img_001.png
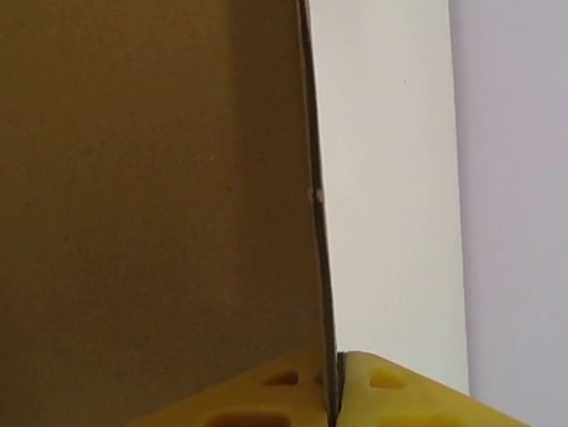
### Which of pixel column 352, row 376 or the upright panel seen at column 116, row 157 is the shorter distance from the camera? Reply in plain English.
Pixel column 352, row 376 and the upright panel seen at column 116, row 157 differ in depth, and the closer of them is pixel column 352, row 376.

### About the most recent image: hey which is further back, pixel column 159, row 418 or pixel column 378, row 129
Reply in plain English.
Comparing how far pixel column 159, row 418 and pixel column 378, row 129 are from the camera, the farther is pixel column 378, row 129.

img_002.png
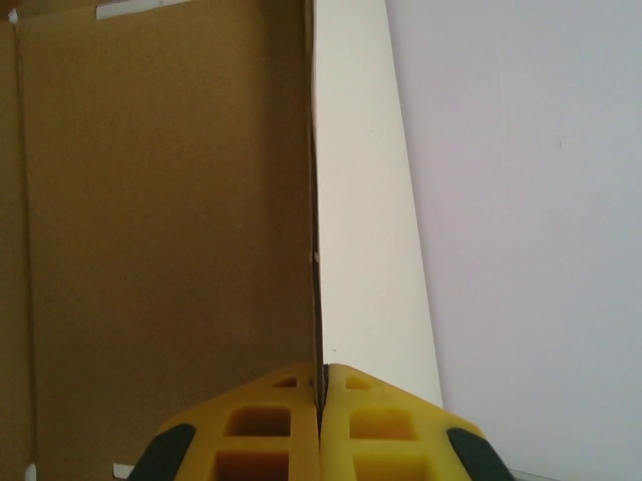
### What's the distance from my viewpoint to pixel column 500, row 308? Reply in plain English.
Pixel column 500, row 308 sits 532 mm from the camera.

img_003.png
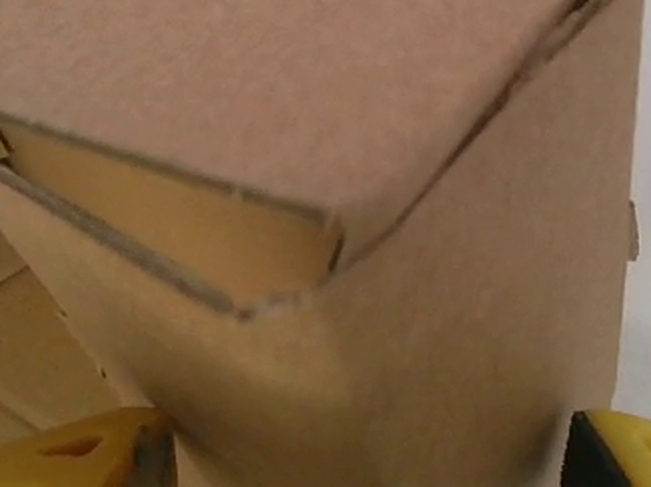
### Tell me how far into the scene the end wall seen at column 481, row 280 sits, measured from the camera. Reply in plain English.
In this image, the depth of the end wall seen at column 481, row 280 is roughly 66 mm.

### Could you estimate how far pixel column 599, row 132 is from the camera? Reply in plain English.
Relative to the camera, pixel column 599, row 132 sits at a depth of 73 mm.

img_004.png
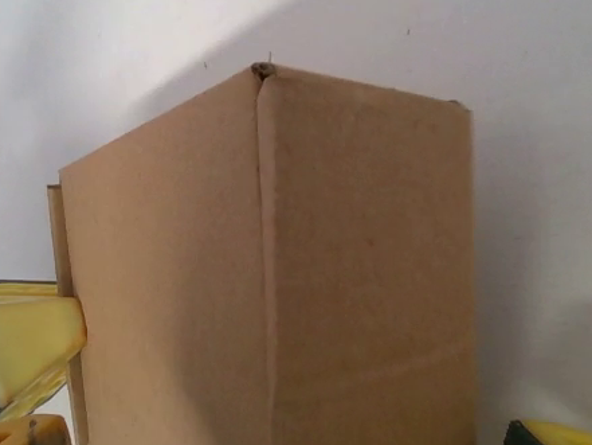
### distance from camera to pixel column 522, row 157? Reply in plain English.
Looking through the camera, pixel column 522, row 157 is about 106 mm away.

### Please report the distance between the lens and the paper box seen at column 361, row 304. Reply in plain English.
In this image, the depth of the paper box seen at column 361, row 304 is roughly 75 mm.

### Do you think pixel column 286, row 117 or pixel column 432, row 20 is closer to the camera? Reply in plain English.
Comparing how far pixel column 286, row 117 and pixel column 432, row 20 are from the camera, the nearer is pixel column 286, row 117.

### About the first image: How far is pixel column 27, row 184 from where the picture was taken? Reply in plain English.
The camera is separated from pixel column 27, row 184 by 151 mm.

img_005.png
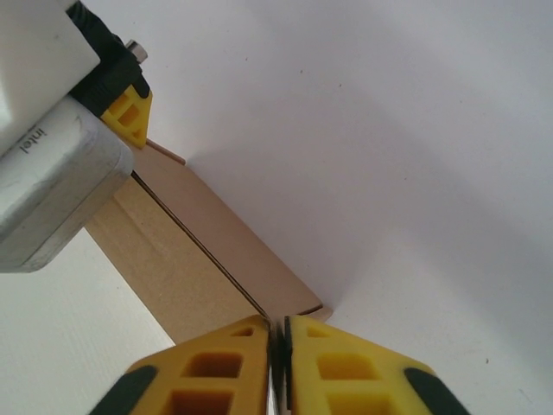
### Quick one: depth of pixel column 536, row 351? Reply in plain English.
The estimated depth of pixel column 536, row 351 from the camera is 181 mm.

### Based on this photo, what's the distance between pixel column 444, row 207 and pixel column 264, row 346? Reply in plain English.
The segment joining pixel column 444, row 207 and pixel column 264, row 346 has a length of 174 mm.

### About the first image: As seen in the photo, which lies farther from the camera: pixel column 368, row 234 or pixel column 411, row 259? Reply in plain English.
Between pixel column 368, row 234 and pixel column 411, row 259, the one lying at greater depth is pixel column 411, row 259.

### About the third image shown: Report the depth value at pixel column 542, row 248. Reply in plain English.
Pixel column 542, row 248 appears at a camera distance of 73 mm.

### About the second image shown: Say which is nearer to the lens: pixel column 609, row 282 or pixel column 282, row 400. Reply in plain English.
In the depth comparison of pixel column 609, row 282 and pixel column 282, row 400, the closer one is pixel column 282, row 400.

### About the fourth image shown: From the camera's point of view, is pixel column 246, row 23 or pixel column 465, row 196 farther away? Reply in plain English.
Of pixel column 465, row 196 and pixel column 246, row 23, the camera is farther from pixel column 246, row 23.

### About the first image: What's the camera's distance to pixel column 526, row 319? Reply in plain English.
The camera sees pixel column 526, row 319 at a depth of 535 mm.

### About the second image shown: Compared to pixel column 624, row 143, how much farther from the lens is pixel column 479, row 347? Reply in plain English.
The front-to-back separation from pixel column 624, row 143 back to pixel column 479, row 347 is 171 mm.

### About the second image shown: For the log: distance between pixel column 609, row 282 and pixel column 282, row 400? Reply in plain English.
A string stretched from pixel column 609, row 282 to pixel column 282, row 400 would measure 506 mm.

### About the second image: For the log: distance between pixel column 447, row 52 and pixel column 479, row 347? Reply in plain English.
The distance from pixel column 447, row 52 to pixel column 479, row 347 is 401 mm.

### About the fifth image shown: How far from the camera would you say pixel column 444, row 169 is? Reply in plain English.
Pixel column 444, row 169 is at a depth of 213 mm.

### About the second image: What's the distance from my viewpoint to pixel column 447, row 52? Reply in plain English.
Measured from the camera, pixel column 447, row 52 is 456 mm away.

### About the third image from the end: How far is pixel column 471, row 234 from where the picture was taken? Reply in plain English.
The distance from the camera to pixel column 471, row 234 comes out to 61 mm.

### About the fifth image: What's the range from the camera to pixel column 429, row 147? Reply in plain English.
The distance from the camera to pixel column 429, row 147 comes out to 219 mm.

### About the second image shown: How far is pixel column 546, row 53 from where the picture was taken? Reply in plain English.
The distance between the lens and pixel column 546, row 53 is 407 mm.

